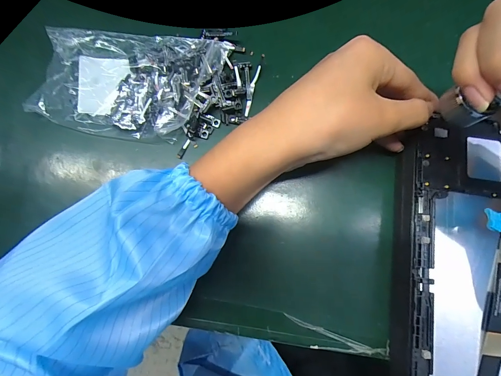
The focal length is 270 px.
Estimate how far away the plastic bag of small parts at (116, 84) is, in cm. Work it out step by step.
Endpoints: (45, 31), (234, 47)
Physical size ≈ 15.4 cm
Size in the image = √((234 − 45)² + (47 − 31)²) = 190 px
Depth = focal length × physical size / size in the image = 270 × 15.4 / 190 = 21.9 cm
